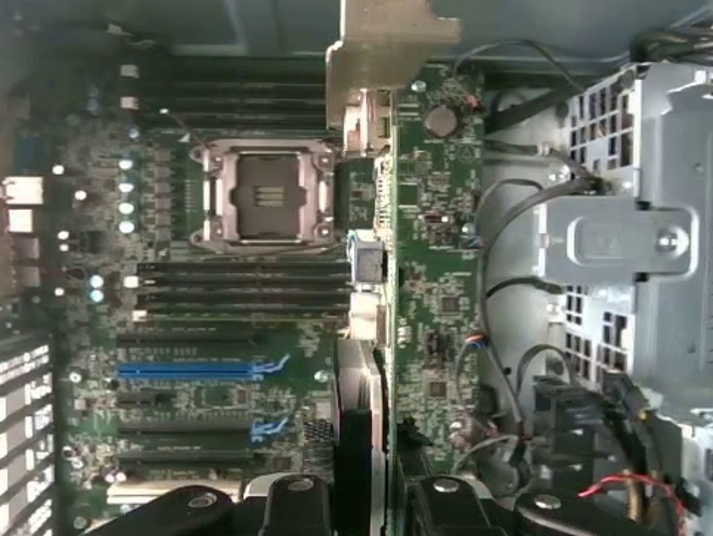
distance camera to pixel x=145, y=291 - 37.6cm.
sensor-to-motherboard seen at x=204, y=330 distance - 38.5cm.
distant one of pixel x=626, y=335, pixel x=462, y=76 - Pixel x=462, y=76.
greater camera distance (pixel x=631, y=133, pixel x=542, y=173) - Pixel x=542, y=173.
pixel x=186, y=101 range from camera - 37.6cm.
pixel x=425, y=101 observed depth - 39.0cm.
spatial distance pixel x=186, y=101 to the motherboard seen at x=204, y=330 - 15.1cm.
